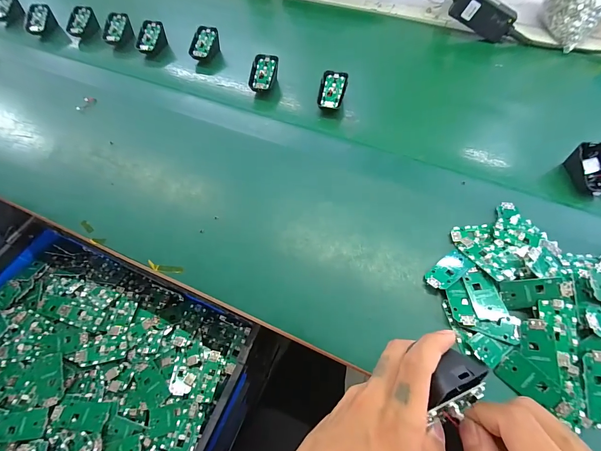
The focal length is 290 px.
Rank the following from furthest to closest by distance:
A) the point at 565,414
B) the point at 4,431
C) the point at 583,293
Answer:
the point at 4,431 > the point at 583,293 > the point at 565,414

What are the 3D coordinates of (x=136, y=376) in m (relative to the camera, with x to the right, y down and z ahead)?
(-0.227, 0.209, 0.405)

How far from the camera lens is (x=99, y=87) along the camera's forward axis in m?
0.553

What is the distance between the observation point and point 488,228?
1.235ft

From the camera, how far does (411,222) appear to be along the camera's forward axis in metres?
0.389

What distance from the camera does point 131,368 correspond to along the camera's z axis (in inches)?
16.07

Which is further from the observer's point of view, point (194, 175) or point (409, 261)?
point (194, 175)

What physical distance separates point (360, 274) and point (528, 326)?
0.590 ft

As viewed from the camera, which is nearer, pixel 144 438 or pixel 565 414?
pixel 565 414

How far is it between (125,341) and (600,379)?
554mm

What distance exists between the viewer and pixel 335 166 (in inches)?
17.50

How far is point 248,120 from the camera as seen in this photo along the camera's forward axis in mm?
483

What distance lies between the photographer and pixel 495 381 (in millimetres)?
300

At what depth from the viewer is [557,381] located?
0.288 meters

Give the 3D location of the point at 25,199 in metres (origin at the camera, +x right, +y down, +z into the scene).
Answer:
(-0.405, -0.038, 0.430)

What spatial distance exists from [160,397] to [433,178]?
1.579 feet

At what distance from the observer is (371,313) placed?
343 mm

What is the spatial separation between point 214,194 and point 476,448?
15.05 inches

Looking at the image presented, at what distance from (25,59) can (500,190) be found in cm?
96.0

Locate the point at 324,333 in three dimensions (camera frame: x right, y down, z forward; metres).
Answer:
(0.028, 0.124, 0.335)

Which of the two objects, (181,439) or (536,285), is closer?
(536,285)

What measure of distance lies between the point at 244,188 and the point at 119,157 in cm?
21.2

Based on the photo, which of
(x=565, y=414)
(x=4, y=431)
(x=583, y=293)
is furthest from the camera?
(x=4, y=431)
